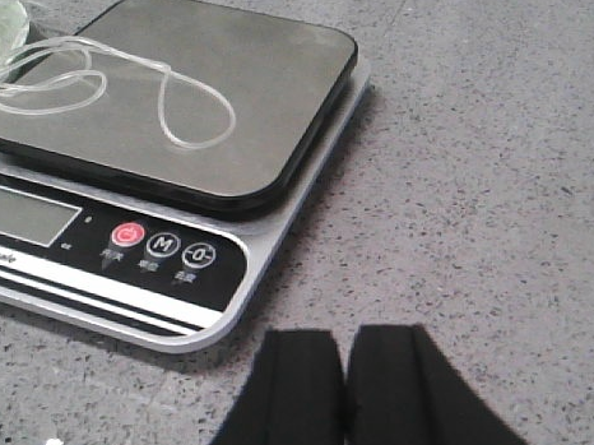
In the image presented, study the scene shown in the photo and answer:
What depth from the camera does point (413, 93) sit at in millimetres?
357

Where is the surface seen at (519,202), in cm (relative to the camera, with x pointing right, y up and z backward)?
(10.5, 1.0, -29.1)

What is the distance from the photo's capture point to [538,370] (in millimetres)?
225

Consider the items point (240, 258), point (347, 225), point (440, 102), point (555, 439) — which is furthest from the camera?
point (440, 102)

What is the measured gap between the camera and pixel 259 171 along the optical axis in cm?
24.8

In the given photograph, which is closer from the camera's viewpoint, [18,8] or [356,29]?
[18,8]

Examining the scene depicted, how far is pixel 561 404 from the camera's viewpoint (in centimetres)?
21.6

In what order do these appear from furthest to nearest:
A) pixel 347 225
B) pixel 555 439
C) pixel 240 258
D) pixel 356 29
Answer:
pixel 356 29
pixel 347 225
pixel 240 258
pixel 555 439

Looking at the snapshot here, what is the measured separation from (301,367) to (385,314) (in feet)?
0.501

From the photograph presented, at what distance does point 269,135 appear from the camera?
0.266m

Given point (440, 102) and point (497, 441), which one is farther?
point (440, 102)

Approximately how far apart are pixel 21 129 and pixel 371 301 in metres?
0.160

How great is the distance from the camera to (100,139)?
10.31 inches

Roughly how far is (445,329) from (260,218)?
0.273 ft

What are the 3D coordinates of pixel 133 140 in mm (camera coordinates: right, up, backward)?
(-67, 34, -262)

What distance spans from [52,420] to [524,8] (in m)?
0.399

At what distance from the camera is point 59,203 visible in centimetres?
25.3

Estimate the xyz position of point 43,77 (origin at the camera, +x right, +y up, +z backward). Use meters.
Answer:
(-0.115, 0.066, -0.293)

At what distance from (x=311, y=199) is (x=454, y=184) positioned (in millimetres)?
70

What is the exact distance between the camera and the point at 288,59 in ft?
1.016

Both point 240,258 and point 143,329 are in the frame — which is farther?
point 240,258

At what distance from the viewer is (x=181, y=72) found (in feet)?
0.984

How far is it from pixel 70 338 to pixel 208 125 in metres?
0.101
